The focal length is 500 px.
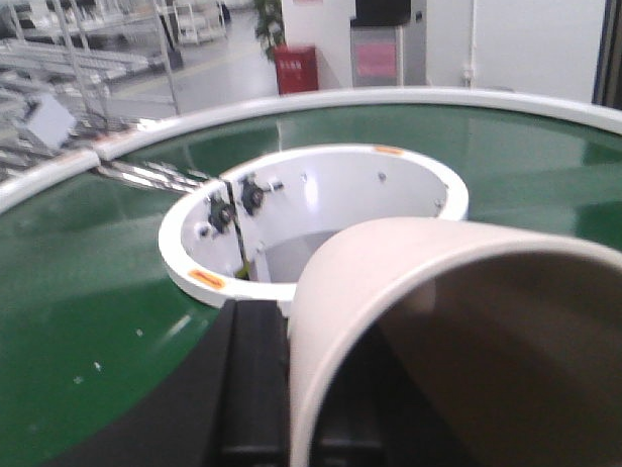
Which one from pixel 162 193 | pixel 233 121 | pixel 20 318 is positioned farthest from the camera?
pixel 233 121

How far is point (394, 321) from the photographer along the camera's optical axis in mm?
181

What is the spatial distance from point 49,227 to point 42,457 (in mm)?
661

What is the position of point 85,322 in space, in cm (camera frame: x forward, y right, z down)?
(80.7, -36.3, 14.4)

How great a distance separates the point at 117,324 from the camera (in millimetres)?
795

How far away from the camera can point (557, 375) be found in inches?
5.54

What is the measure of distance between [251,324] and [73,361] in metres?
0.72

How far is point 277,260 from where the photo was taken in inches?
50.96

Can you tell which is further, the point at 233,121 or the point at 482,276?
the point at 233,121

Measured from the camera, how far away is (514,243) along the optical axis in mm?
92

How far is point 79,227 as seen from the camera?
1101 millimetres

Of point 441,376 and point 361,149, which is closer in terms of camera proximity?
point 441,376

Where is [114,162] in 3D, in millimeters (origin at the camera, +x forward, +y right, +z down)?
(1445, -575, -209)

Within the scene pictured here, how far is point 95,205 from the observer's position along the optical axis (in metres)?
1.20

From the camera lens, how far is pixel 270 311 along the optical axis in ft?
0.38

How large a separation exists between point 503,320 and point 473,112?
58.10 inches

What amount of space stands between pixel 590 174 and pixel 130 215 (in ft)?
3.31

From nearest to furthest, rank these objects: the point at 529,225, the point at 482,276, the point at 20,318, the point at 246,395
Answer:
the point at 246,395 → the point at 482,276 → the point at 20,318 → the point at 529,225

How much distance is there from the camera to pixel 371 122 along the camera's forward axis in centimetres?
153.2

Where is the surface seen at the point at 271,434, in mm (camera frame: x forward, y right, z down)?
(81, -6, 31)

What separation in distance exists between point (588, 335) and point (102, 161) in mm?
1511

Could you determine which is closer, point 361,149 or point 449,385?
point 449,385

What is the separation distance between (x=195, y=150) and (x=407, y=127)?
63.1 cm
